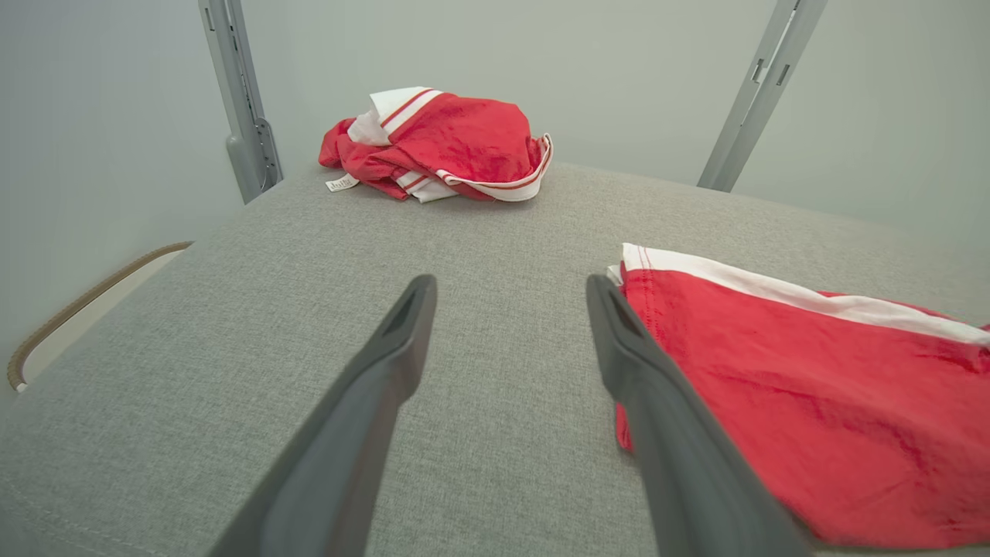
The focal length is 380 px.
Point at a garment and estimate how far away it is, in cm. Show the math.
Location: (438, 145)
Edge pixels: (427, 200), (447, 93)
Size in pixels = sqrt((447 - 427)^2 + (200 - 93)^2) = 109 px
True size ≈ 10.1 cm
Depth = focal length * true size / size in pixels = 380 * 10.1 / 109 = 35.2 cm
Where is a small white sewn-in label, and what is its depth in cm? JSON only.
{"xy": [345, 182], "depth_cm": 38.5}
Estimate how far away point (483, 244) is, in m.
0.32
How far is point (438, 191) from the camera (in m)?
0.36
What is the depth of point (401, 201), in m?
0.36
